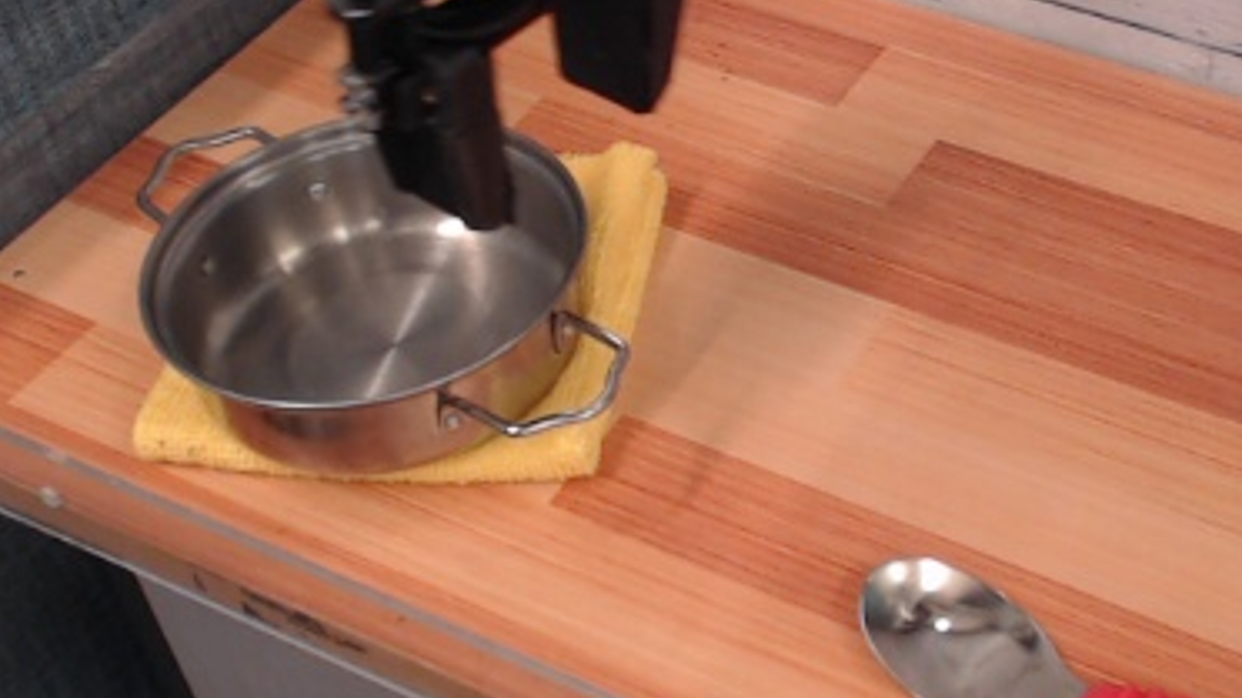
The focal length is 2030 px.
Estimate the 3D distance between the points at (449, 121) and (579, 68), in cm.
7.7
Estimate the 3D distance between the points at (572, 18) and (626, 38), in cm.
1.6
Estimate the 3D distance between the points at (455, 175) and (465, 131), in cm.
1.2
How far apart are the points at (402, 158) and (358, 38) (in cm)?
4.8
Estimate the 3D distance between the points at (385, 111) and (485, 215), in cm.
3.9
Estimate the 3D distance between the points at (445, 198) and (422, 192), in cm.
0.7
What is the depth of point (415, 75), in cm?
40.0
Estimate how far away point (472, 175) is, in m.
0.418
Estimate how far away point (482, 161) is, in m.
0.418
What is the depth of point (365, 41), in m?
0.389
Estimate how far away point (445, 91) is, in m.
0.398
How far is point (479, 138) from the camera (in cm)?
41.3
